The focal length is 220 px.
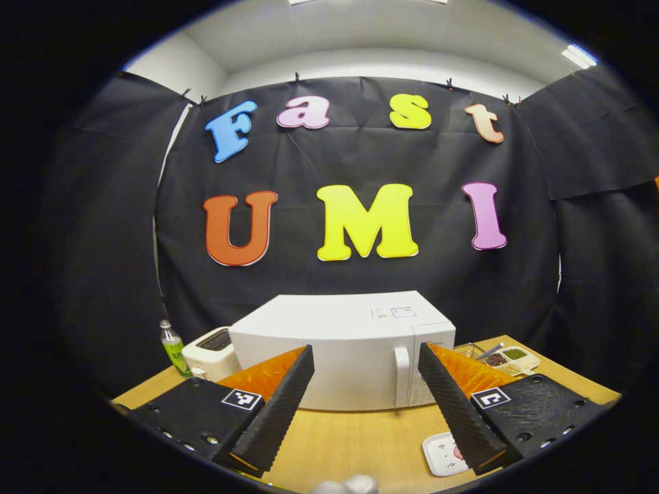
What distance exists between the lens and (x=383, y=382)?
300 millimetres

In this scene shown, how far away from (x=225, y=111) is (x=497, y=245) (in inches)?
54.28

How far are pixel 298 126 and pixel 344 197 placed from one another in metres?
0.414

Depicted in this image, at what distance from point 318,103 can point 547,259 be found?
128.4cm

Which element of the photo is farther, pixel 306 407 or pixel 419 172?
pixel 419 172

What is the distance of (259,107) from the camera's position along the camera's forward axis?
785 millimetres

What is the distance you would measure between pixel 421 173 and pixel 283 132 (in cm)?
58.8

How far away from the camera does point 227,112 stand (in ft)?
2.537

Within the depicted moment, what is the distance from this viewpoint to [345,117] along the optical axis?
0.769 m

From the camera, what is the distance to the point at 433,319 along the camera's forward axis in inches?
12.63

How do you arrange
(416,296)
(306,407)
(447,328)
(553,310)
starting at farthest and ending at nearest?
1. (553,310)
2. (416,296)
3. (306,407)
4. (447,328)

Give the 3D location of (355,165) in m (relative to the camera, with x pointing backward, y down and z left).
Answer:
(-0.756, -0.341, -0.085)

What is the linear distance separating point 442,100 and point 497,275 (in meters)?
0.969

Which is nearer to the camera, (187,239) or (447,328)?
(447,328)

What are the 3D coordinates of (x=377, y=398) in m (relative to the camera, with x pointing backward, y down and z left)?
(-0.305, 0.315, -0.070)

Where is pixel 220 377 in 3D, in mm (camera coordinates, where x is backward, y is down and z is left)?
(-339, 297, 244)

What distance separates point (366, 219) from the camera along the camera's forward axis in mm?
736

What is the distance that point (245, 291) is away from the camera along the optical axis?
725 mm

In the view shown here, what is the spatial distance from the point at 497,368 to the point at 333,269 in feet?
2.011

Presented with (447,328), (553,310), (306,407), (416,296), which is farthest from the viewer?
(553,310)

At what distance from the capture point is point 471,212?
2.240 feet

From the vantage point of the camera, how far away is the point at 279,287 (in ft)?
2.388

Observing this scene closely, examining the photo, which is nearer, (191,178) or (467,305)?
(467,305)
